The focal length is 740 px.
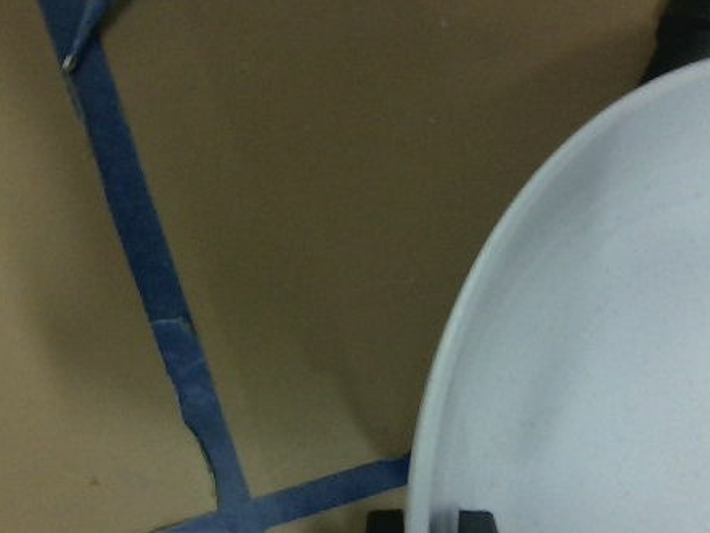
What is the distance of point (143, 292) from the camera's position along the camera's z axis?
0.176 metres

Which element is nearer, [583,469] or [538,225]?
[538,225]

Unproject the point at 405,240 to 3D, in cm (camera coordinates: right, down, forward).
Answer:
(1.2, -0.6, 18.3)

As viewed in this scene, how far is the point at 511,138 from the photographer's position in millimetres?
183

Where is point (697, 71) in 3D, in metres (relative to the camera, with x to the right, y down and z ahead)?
(0.073, -0.041, 0.158)

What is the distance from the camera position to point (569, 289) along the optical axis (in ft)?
0.558

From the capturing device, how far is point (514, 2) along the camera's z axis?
0.579 ft

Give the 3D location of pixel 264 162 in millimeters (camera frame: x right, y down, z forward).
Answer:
(-21, -24, 175)

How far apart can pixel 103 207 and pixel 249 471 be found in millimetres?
75

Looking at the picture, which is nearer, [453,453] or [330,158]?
[453,453]

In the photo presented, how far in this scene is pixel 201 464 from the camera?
0.615 ft

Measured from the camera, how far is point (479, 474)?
16.2 centimetres

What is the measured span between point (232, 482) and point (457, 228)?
0.086m

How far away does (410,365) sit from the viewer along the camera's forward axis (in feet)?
0.623

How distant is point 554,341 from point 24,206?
124 millimetres

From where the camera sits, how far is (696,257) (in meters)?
0.181

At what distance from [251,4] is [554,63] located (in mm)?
73

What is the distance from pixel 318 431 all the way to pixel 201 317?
0.042 metres

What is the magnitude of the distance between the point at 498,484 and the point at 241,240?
0.082m

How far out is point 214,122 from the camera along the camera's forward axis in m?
0.171
